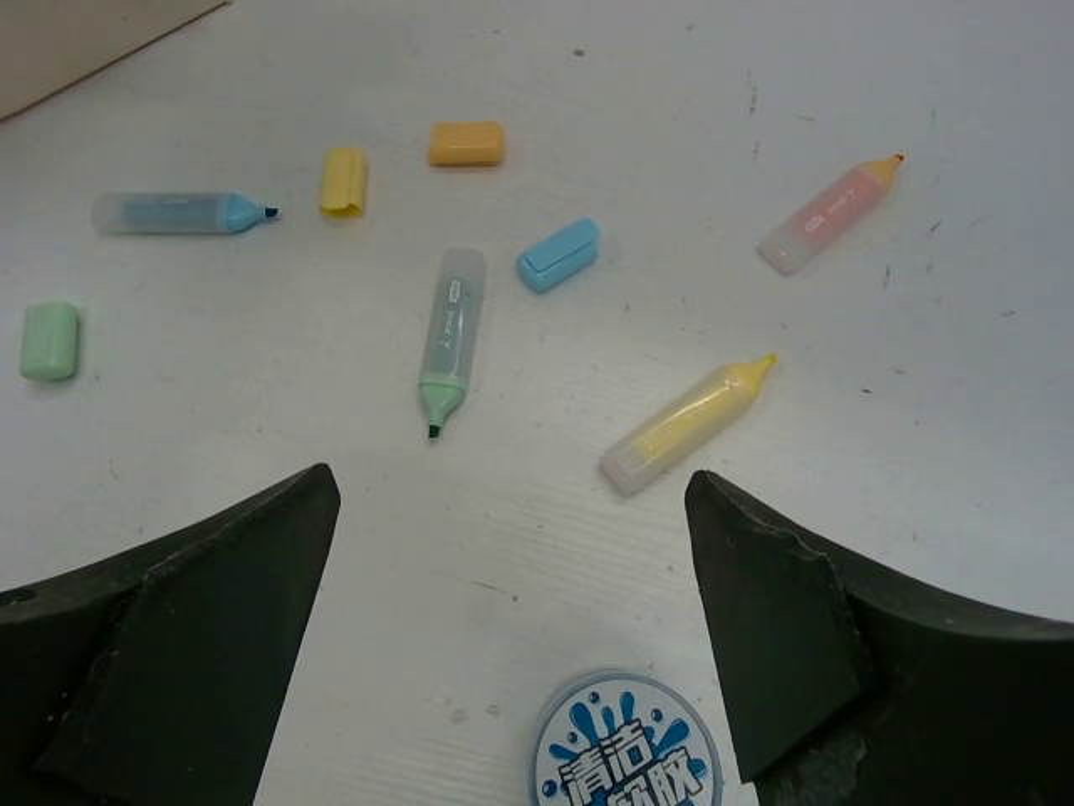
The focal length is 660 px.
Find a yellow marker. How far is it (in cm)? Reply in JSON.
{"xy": [722, 398], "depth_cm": 31.6}
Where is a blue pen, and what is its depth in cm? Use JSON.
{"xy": [121, 214], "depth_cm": 36.4}
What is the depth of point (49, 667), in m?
0.064
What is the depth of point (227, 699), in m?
0.100
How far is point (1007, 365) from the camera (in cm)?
33.0
